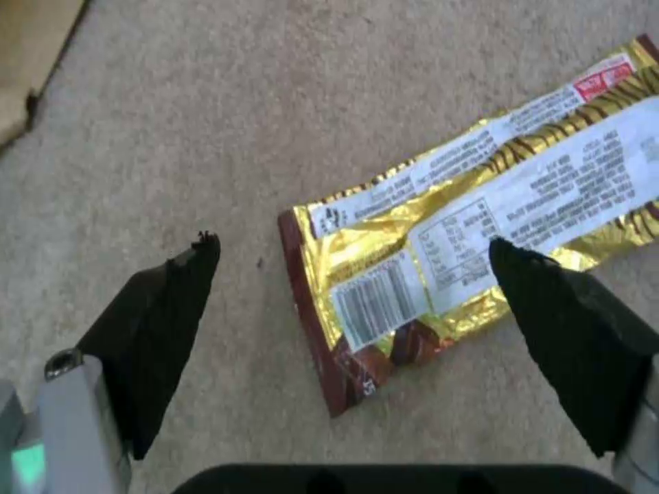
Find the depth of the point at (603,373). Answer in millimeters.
77 mm.
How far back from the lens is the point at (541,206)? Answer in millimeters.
157 mm.
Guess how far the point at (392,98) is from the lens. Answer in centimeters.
18.5 cm.
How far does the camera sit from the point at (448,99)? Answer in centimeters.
18.3 cm.
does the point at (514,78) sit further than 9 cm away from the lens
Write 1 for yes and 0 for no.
1
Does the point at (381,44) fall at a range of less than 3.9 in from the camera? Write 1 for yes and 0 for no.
0
